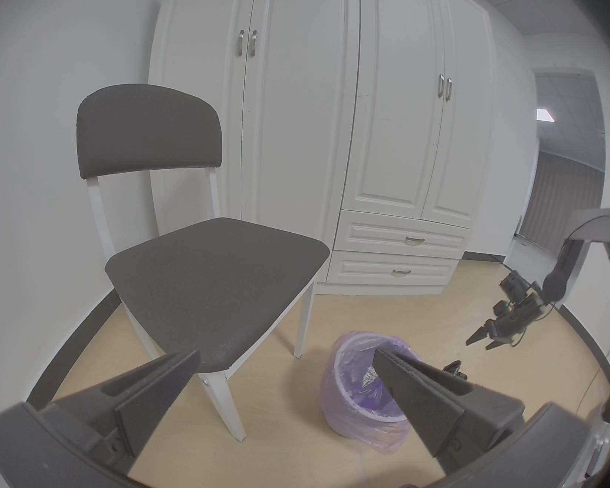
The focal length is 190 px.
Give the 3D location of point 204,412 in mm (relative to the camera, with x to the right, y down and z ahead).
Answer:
(-274, 477, 376)

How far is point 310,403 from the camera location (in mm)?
467

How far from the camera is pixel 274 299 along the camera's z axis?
0.852ft

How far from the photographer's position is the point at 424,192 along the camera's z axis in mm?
784

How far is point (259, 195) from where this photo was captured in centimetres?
72.2

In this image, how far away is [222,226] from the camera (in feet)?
1.583

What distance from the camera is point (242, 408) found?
1.375 feet

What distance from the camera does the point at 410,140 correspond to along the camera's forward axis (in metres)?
0.686

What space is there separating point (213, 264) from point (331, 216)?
0.568 meters

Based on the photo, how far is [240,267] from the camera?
317 millimetres

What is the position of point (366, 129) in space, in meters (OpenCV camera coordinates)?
(0.237, -0.430, 0.659)

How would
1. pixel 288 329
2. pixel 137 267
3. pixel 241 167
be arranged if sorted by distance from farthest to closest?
pixel 288 329
pixel 241 167
pixel 137 267

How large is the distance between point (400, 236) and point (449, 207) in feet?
0.998

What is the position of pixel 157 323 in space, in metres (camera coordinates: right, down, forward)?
(-0.180, 0.097, 0.183)

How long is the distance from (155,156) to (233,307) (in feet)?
1.296

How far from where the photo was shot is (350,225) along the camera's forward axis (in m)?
0.815

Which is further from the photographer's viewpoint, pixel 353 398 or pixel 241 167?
pixel 241 167

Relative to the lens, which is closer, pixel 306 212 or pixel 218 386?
pixel 218 386

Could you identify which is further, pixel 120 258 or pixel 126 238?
pixel 126 238

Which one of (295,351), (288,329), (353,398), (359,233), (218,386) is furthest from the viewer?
(359,233)

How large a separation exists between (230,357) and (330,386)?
0.282 m

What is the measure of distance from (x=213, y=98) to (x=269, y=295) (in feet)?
2.353

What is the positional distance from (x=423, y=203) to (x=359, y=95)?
52.9 cm
